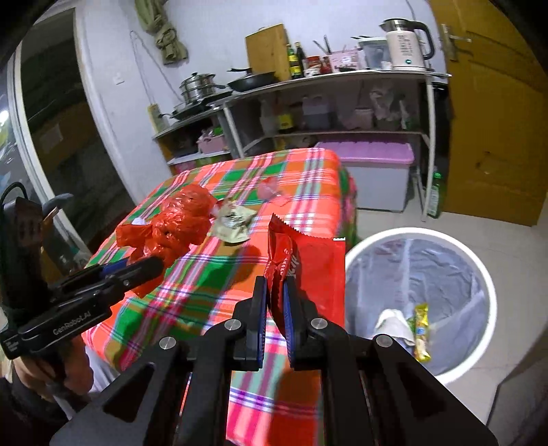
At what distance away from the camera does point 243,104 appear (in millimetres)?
1119

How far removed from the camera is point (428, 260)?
28.6 centimetres

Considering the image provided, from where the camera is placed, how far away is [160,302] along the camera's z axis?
0.247 metres

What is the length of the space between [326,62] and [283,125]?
1.632 feet

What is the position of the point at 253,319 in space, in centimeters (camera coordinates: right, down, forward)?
(-0.8, 3.6, 8.1)

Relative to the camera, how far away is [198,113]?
109.5 cm

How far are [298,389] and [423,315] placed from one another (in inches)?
12.05

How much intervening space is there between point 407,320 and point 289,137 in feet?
4.148

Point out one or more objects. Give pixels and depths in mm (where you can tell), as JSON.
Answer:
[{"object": "red snack wrapper", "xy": [308, 271], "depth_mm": 138}, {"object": "white trash bin", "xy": [486, 285]}, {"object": "white tissue", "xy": [390, 323], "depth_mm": 318}, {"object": "yellow wrapper", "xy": [420, 331], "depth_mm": 268}]

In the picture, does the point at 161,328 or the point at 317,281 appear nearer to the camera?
the point at 317,281

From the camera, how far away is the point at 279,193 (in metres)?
0.381

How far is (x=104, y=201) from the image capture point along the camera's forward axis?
2102 millimetres

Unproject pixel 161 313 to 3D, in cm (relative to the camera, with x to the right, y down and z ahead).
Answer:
(-14.3, 10.7, 23.0)

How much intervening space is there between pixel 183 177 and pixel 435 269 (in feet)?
2.385

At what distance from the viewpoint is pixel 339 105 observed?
108.2 centimetres

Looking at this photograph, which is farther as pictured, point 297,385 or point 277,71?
point 277,71

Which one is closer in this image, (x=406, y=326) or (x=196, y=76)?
(x=406, y=326)

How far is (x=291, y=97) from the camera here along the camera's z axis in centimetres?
110.5
